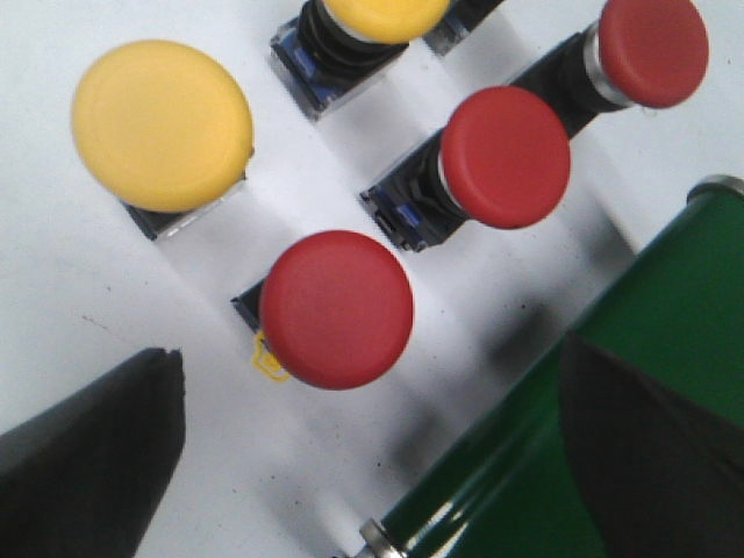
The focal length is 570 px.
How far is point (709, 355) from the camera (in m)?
0.18
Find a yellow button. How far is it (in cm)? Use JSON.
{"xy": [164, 122], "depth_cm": 12.8}
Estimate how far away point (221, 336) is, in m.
0.20
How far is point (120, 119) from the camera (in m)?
0.12
